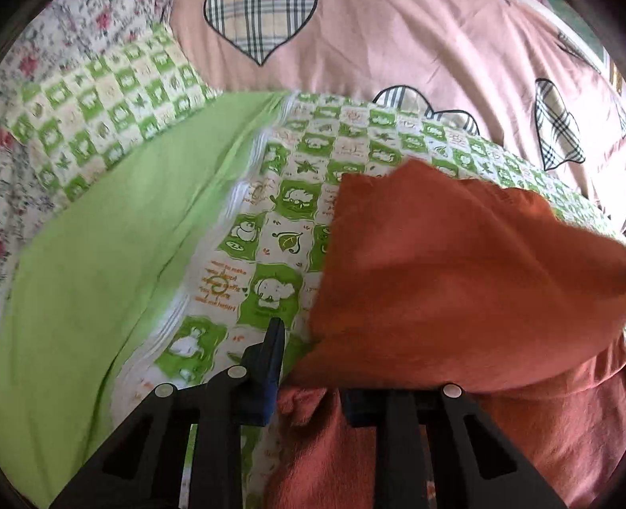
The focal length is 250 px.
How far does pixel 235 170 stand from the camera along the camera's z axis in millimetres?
231

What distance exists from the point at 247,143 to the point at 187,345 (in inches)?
8.69

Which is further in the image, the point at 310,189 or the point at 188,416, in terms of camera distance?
the point at 310,189

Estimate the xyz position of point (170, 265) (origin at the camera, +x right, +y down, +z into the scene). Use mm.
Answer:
(-109, 8, 166)

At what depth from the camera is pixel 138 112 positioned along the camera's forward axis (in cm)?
25.0

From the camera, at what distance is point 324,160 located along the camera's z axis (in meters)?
0.248

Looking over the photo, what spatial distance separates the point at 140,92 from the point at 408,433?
452 mm

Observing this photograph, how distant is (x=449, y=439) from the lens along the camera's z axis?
0.045 m

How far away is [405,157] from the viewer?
263mm

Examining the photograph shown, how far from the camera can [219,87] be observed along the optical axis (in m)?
0.370

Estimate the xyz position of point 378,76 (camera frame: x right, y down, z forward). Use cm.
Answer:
(10.5, -28.3, 30.6)

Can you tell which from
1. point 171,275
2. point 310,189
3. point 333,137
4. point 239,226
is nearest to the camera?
point 171,275

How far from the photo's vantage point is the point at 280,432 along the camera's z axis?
0.334ft

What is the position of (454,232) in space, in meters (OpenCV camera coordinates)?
(0.084, -0.013, 0.128)

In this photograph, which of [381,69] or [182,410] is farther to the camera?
[381,69]

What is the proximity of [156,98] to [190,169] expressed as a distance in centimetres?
18.4

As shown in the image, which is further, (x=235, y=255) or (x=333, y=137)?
(x=333, y=137)

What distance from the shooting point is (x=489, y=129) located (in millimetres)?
315

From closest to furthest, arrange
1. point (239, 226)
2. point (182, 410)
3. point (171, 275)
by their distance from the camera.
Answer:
point (182, 410)
point (171, 275)
point (239, 226)

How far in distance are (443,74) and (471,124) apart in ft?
0.338

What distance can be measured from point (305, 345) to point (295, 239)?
8.1 cm

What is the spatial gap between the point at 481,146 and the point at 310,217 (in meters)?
0.331

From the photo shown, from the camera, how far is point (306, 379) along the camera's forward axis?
0.091 metres
